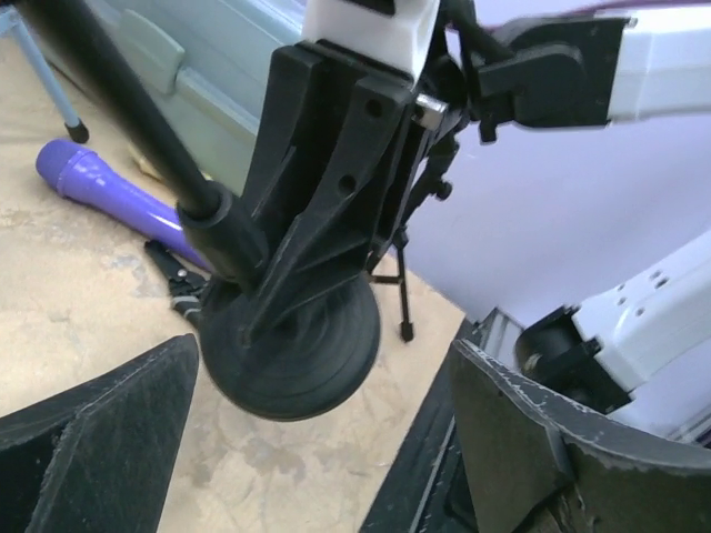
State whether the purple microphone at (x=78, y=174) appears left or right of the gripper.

Left.

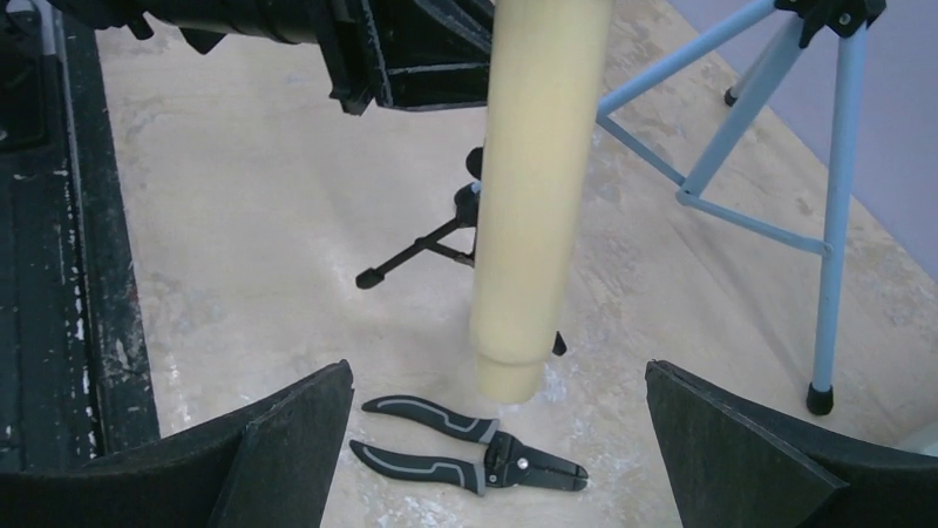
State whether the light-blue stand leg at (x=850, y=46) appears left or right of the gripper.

Right.

